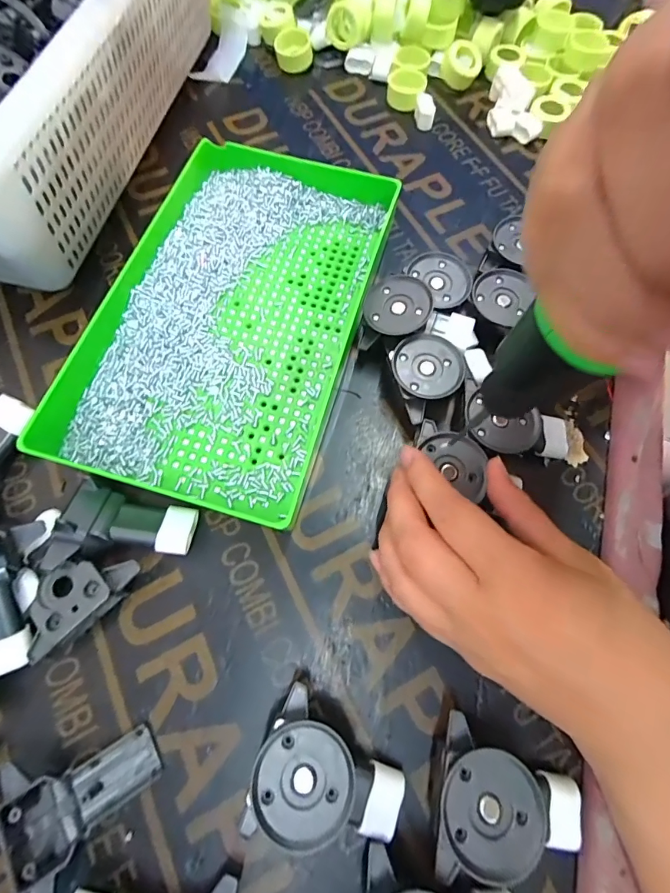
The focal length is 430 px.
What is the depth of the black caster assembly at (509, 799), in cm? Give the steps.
Endpoints: (453, 709), (452, 884)
Physical span ≈ 7.5 cm
Span in the image = √((453 − 452)² + (884 − 709)²) = 175 px
Depth = focal length × physical span / span in the image = 430 × 7.5 / 175 = 18.4 cm
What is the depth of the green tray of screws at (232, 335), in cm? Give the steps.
Endpoints: (264, 150), (155, 494)
Physical span ≈ 23.2 cm
Span in the image = √((264 − 155)² + (494 − 150)²) = 361 px
Depth = focal length × physical span / span in the image = 430 × 23.2 / 361 = 27.6 cm
